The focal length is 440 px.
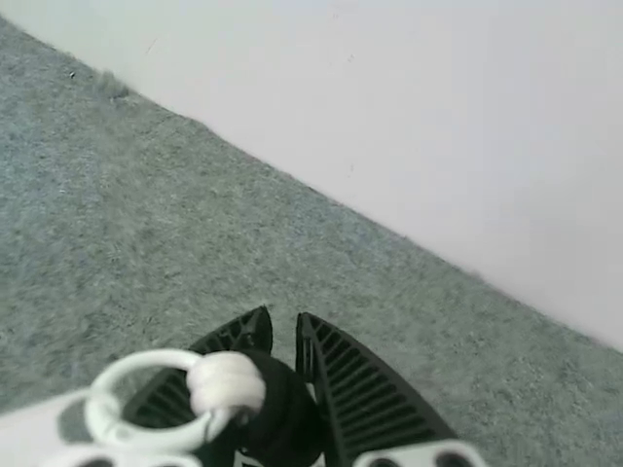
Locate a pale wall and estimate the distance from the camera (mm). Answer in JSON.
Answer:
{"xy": [439, 117], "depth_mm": 317}

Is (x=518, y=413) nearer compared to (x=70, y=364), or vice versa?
(x=70, y=364)

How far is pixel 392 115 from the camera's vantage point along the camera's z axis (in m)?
0.330

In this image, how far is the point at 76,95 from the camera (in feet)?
1.269

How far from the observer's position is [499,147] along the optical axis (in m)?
0.313

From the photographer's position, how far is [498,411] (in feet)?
0.965

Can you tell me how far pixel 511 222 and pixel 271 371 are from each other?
292mm

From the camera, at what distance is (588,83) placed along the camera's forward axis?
265 millimetres

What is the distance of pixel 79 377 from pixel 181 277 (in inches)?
3.27

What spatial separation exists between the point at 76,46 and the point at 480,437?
1.517 feet

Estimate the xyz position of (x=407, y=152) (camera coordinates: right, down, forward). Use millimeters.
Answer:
(68, -64, 344)

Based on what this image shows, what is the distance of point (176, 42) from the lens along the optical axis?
1.189 feet

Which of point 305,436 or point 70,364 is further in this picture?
point 70,364

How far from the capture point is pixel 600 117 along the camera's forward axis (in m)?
0.273

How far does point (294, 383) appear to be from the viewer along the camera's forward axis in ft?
0.356

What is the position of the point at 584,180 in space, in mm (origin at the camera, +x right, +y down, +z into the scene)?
(180, -37, 302)

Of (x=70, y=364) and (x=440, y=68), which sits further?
(x=440, y=68)

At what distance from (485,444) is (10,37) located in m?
0.531

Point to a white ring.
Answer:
[146,399]
